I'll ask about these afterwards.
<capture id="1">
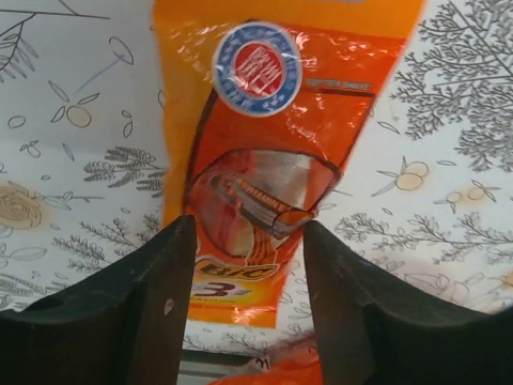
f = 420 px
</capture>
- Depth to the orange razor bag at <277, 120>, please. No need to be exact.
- 12 cm.
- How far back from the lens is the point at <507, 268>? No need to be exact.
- 21 cm.
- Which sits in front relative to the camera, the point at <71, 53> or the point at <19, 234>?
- The point at <71, 53>.
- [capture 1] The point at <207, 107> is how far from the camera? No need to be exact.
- 12 cm.
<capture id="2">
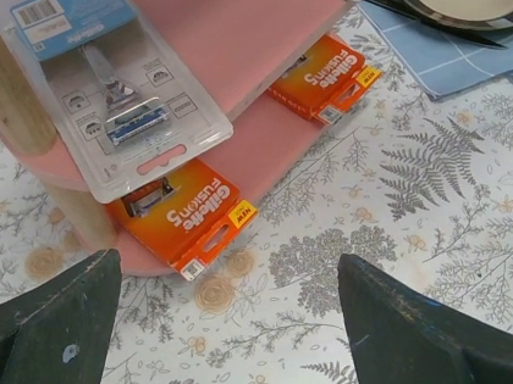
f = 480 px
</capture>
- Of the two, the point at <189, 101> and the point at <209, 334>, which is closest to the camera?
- The point at <189, 101>.
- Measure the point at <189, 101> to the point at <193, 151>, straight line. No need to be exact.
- 4 cm.
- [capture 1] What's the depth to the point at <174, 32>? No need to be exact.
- 11 cm.
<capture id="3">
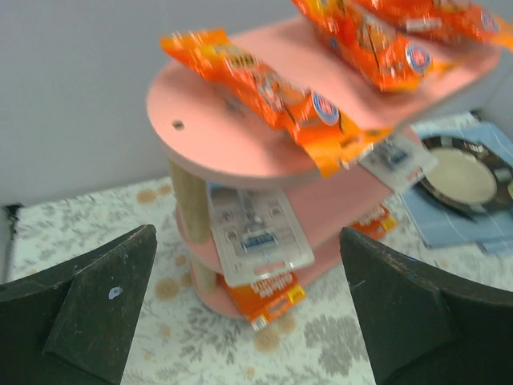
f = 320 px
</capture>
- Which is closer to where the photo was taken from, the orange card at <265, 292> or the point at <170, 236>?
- The orange card at <265, 292>.
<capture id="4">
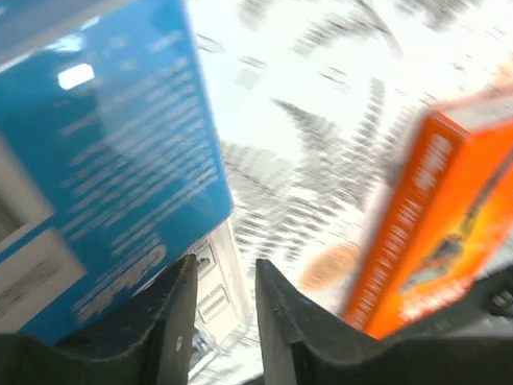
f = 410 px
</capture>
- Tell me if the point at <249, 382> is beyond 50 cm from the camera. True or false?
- False.
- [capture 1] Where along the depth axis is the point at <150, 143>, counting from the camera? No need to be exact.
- 17 cm.
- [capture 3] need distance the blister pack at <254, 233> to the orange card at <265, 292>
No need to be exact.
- 16 cm.
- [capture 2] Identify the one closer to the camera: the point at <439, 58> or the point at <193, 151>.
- The point at <193, 151>.
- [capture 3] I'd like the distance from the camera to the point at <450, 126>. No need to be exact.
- 81 cm.
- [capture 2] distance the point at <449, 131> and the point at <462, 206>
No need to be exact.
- 10 cm.
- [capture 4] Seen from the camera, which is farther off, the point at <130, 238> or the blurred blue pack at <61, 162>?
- The point at <130, 238>.
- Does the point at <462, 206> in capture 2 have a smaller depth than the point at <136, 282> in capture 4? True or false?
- False.
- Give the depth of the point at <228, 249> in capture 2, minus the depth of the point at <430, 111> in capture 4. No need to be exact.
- 31 cm.
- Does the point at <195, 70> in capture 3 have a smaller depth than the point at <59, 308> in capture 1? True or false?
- False.
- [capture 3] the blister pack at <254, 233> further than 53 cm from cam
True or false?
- False.
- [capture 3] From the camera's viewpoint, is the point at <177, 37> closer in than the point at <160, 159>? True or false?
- True.
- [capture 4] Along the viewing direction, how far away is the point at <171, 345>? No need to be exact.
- 8 cm.
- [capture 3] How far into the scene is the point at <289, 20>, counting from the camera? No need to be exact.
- 34 cm.
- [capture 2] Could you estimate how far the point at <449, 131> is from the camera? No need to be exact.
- 57 cm.
